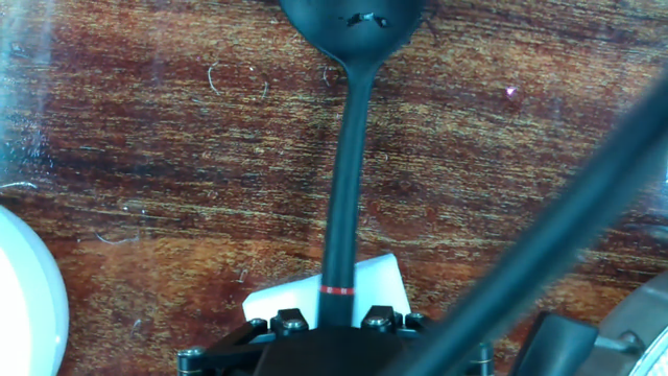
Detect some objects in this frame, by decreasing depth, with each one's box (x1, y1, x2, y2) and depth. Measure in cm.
1. white paper piece: [242, 254, 410, 328]; 29.5 cm
2. white plate: [0, 206, 69, 376]; 24.7 cm

